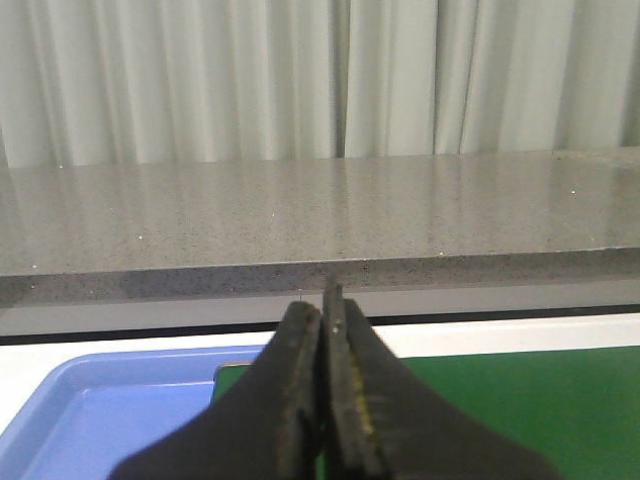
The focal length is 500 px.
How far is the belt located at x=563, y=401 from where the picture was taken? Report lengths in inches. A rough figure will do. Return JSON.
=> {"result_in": 16}
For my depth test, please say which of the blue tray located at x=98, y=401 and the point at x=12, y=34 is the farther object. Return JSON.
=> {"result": "point at x=12, y=34"}
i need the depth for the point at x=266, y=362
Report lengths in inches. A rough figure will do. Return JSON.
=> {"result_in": 3}
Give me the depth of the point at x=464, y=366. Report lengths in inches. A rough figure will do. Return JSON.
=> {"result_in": 17}
